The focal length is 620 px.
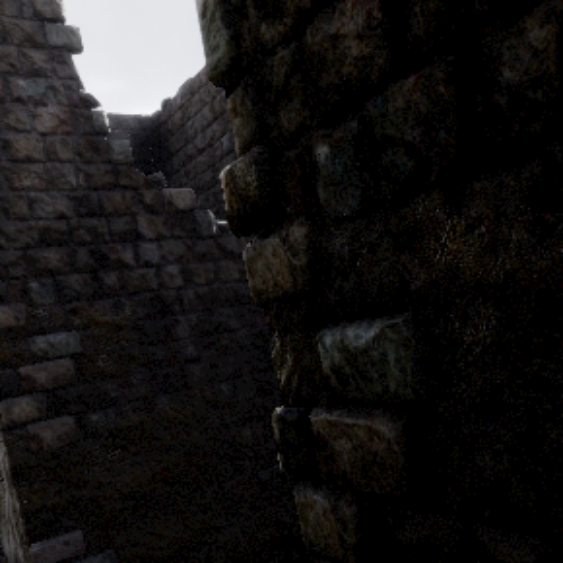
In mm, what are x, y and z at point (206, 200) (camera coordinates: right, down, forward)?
(-1645, -1762, 15262)

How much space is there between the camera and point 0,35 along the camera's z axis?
9999 mm

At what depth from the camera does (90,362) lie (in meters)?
9.78

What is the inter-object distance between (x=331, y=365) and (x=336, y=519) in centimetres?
77

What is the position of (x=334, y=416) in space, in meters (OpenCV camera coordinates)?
(0.26, 0.64, 2.82)

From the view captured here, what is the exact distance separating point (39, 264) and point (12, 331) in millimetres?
1036

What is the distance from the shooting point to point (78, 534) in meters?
9.19

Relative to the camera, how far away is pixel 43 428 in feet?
30.3

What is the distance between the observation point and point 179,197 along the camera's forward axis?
430 inches

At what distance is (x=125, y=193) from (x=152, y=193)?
0.44 metres

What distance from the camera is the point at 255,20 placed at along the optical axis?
3095mm

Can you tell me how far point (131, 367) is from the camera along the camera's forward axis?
1005 centimetres

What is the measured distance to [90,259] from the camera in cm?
1006

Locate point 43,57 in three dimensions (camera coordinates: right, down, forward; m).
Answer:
(-3.42, -3.20, 10.25)

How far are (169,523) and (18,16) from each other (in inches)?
312

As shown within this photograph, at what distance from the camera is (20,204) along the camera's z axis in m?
9.70
